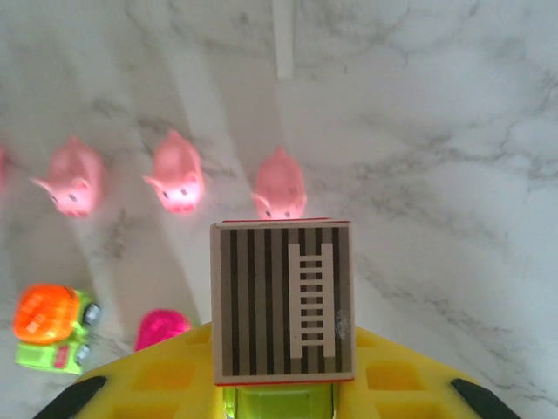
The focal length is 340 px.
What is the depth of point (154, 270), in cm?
21.8
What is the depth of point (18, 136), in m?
0.25
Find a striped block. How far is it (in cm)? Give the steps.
Position in the image: (283, 314)
Edges: (280, 221), (284, 381)
Size in pixels = sqrt((284 - 280)**2 + (381 - 221)**2) = 160 px
Physical size ~ 2.9 cm
Distance = focal length * physical size / size in pixels = 340 * 2.9 / 160 = 6.2 cm
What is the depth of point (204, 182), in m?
0.23
